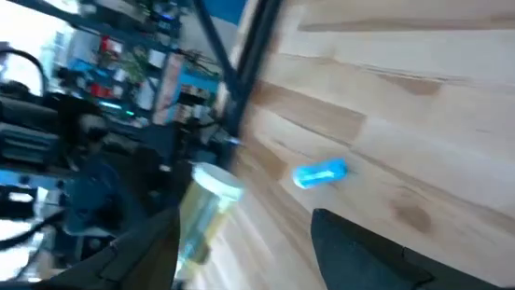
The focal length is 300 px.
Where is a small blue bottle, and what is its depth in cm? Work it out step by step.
Pixel: (327, 172)
Edges: (294, 179), (346, 166)
Size in pixels = √((346 − 294)² + (179 − 166)²) = 54 px
Actual size ≈ 6.7 cm
Depth = focal length × actual size / size in pixels = 300 × 6.7 / 54 = 37.2 cm
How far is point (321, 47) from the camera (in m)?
0.42
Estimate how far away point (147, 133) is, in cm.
58.3
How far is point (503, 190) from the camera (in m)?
0.21
